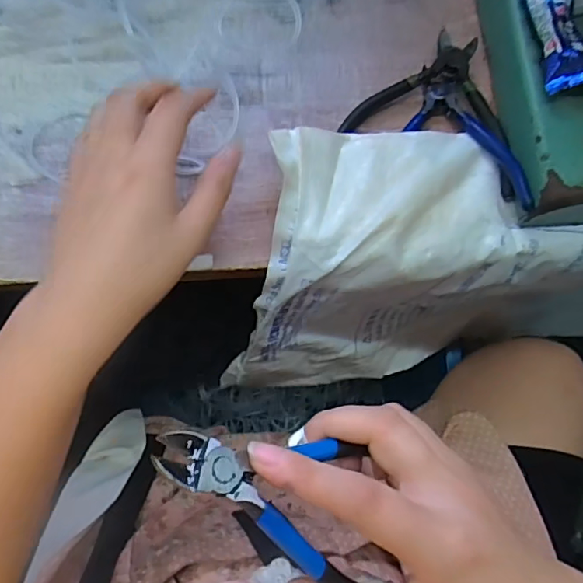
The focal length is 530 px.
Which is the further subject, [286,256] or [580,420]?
[580,420]

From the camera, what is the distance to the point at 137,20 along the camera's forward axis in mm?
376

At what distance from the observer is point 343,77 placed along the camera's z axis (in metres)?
0.39

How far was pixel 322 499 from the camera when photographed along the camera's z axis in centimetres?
18.8

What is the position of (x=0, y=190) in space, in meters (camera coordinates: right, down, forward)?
(-0.195, -0.068, 0.344)

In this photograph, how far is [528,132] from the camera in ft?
1.14

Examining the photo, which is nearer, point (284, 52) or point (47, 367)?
point (47, 367)

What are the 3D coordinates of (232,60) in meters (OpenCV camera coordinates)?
(-0.042, -0.166, 0.380)

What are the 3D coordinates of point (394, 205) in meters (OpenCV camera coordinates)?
(0.065, -0.055, 0.343)

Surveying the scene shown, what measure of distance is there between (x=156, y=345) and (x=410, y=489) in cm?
79.2

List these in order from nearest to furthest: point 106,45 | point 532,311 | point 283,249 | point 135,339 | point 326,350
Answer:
point 283,249
point 106,45
point 326,350
point 532,311
point 135,339

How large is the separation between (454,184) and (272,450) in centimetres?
24.1

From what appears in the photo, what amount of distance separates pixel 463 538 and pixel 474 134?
272mm

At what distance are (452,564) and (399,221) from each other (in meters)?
0.21

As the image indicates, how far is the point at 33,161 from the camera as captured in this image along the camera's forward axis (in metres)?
0.35

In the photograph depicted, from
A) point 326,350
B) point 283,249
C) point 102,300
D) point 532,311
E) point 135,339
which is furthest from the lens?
point 135,339

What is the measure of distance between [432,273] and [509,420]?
23.4 centimetres

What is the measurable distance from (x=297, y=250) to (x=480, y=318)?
355 mm

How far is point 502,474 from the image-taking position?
19.02 inches

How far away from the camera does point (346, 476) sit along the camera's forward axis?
19.2cm

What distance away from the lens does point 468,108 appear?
1.234 feet

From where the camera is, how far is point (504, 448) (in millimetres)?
504

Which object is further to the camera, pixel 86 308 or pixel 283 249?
pixel 283 249
